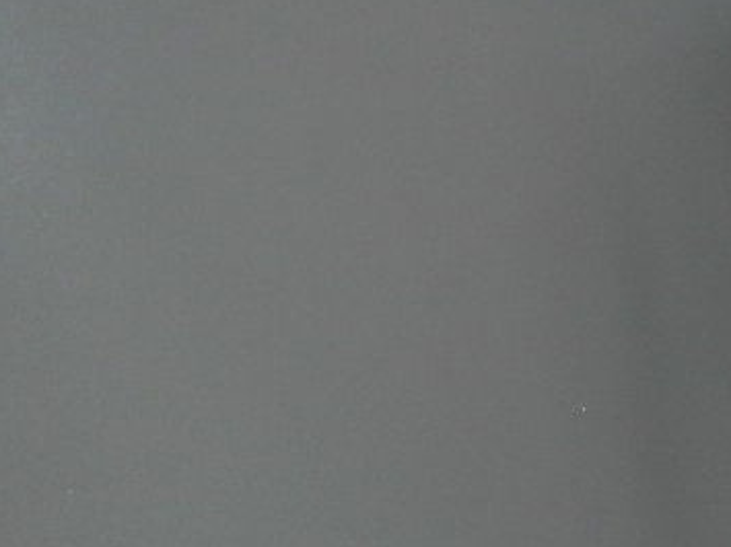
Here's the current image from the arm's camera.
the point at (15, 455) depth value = 386 millimetres.
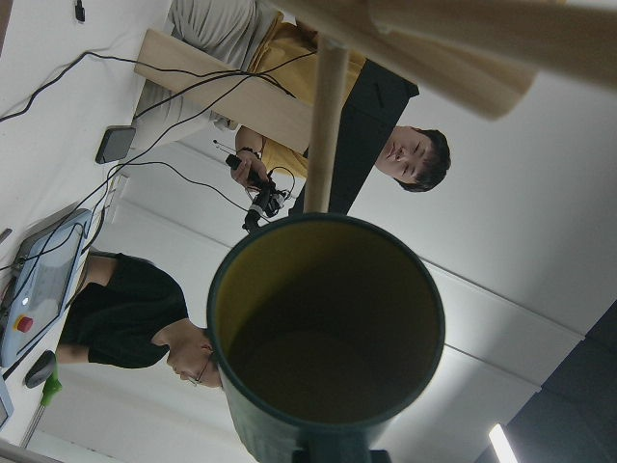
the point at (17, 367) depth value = 1041 millimetres.
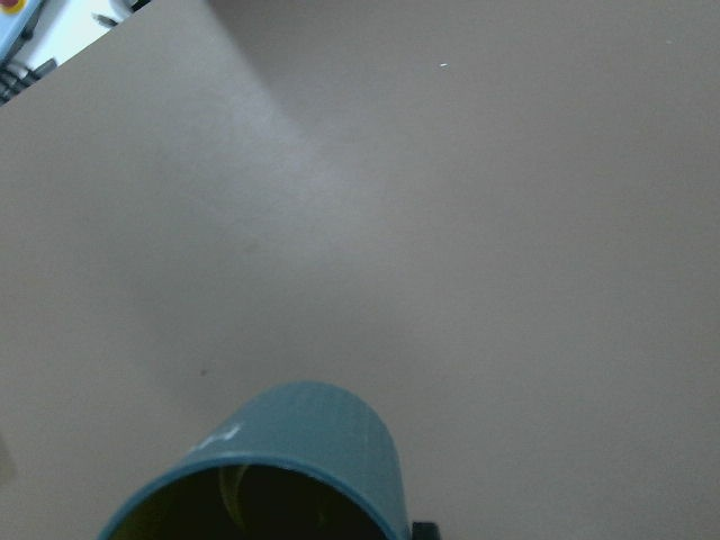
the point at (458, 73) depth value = 457 millimetres.
